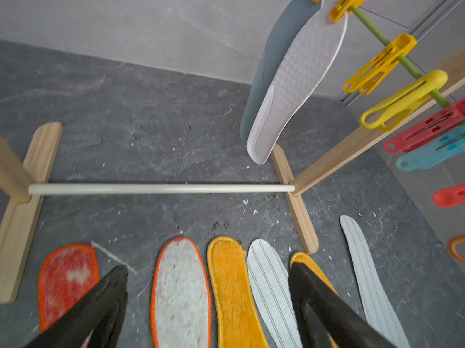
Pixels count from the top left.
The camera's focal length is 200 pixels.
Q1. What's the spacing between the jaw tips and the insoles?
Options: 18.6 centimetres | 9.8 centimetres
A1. 18.6 centimetres

